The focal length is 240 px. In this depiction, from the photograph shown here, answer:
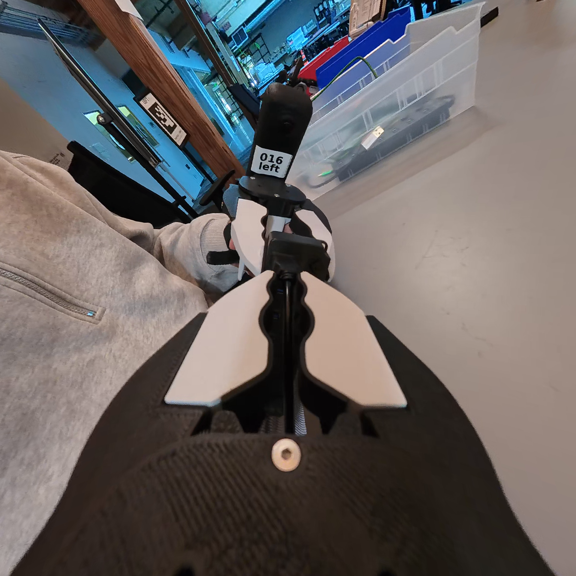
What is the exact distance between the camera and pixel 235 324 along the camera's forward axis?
9.0cm

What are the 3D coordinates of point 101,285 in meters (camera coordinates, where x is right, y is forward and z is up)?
(-0.197, 0.255, 0.002)

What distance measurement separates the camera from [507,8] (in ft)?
1.637

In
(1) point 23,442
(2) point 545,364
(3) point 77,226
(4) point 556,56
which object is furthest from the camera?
(4) point 556,56

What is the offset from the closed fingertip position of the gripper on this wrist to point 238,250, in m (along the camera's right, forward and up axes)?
(-0.036, 0.035, 0.021)

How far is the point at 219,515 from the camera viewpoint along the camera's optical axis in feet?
0.138

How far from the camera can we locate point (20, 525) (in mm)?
138

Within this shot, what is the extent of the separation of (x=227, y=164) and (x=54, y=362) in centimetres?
188.5

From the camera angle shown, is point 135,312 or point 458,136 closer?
point 135,312

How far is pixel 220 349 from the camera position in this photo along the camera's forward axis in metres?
0.080

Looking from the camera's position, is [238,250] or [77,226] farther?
[77,226]

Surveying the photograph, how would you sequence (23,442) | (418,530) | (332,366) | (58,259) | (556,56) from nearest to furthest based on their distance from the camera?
(418,530) → (332,366) → (23,442) → (58,259) → (556,56)

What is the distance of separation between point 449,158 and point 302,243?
0.263 m

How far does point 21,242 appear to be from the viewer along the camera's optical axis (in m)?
0.215

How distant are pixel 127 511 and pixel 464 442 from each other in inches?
2.81

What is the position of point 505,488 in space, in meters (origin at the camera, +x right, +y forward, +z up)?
(0.104, 0.115, -0.096)

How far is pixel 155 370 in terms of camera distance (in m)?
0.072

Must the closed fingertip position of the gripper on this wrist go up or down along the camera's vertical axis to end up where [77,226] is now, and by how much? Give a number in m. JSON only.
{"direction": "up", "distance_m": 0.060}

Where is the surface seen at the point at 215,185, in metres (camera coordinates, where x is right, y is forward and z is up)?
(-0.323, 1.073, 0.456)

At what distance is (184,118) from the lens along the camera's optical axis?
1.585 metres

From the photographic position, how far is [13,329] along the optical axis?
0.183 meters

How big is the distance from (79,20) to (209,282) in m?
6.451

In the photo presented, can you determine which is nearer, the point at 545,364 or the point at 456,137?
the point at 545,364

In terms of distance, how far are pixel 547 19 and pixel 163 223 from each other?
3.840 ft

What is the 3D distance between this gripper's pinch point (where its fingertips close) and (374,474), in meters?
0.109

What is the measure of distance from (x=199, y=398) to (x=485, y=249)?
23.5 centimetres

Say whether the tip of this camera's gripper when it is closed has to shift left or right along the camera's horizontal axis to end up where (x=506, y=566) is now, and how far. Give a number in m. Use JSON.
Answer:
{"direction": "right", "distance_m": 0.035}
